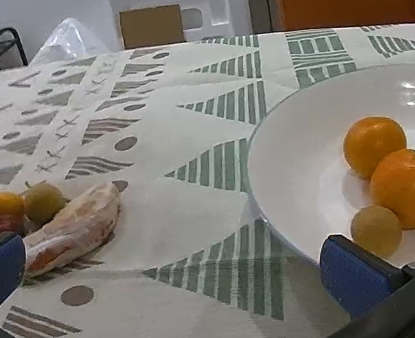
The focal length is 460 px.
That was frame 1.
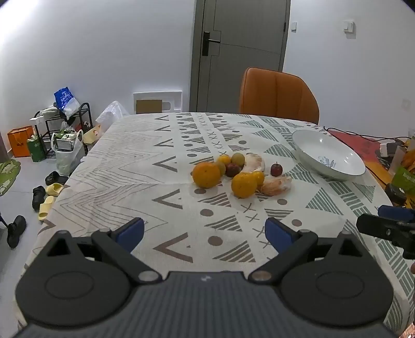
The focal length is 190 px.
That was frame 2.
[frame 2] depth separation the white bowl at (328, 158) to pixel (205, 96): 129.3 cm
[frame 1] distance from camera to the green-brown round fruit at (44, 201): 28.5 cm
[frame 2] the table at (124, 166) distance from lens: 32.7 cm
